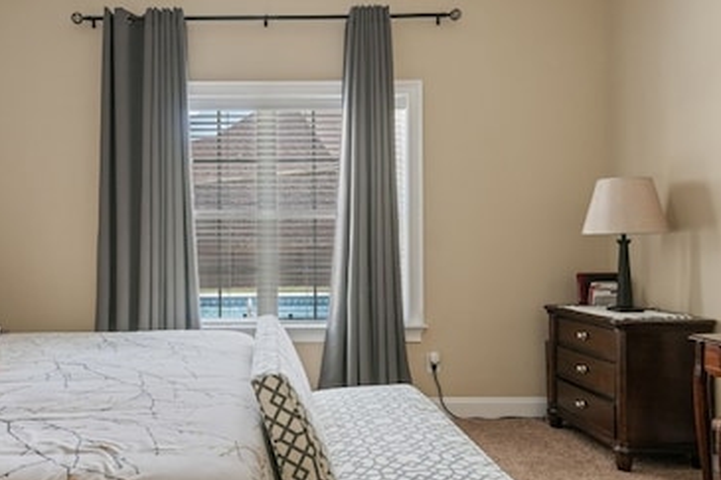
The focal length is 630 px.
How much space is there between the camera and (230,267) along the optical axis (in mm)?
3911

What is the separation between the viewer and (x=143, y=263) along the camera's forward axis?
3560 mm

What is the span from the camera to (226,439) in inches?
58.5

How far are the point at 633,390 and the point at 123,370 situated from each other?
2.42 meters

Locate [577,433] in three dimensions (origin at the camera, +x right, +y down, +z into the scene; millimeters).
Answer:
(1211, 1103, 3772)

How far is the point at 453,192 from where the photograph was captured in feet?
13.2

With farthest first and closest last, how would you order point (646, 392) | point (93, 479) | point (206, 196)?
1. point (206, 196)
2. point (646, 392)
3. point (93, 479)

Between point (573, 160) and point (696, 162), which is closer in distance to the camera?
point (696, 162)

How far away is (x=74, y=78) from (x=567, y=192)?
313cm

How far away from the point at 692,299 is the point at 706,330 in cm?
23

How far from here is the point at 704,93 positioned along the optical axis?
3385mm

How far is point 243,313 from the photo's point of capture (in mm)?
3925

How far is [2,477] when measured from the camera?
1.24 meters

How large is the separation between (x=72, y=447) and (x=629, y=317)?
2804 mm

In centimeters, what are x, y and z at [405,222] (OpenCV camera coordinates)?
(26, -11, 401)

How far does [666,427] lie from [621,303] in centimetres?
66

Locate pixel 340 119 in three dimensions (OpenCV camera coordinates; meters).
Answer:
(-0.14, -0.75, 3.94)

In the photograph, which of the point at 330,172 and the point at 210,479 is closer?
the point at 210,479

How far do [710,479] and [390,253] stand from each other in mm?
1837

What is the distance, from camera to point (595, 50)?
4.16 meters

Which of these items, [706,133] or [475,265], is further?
[475,265]

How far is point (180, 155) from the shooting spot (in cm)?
364

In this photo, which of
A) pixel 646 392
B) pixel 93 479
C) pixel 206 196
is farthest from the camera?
pixel 206 196
